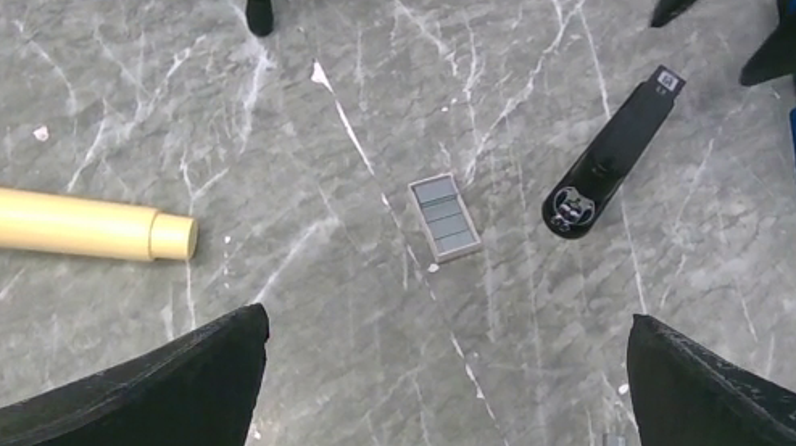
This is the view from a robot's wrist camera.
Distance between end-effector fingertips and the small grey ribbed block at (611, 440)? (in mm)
271
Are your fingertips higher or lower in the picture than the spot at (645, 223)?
lower
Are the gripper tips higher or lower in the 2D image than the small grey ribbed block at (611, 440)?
higher
